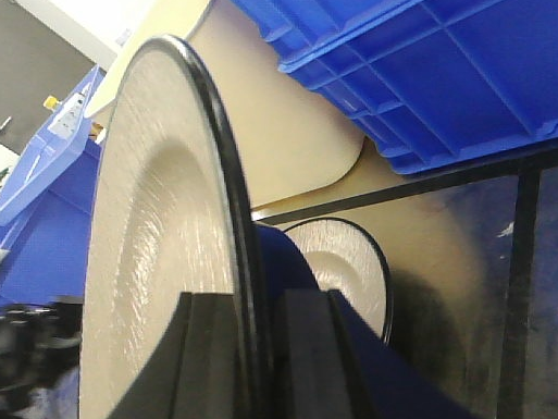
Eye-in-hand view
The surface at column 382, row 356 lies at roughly 94 millimetres from the camera.
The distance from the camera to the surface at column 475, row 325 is 382 millimetres.
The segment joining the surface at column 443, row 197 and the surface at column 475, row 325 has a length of 130 millimetres.
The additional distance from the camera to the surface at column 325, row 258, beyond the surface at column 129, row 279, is 212 millimetres.
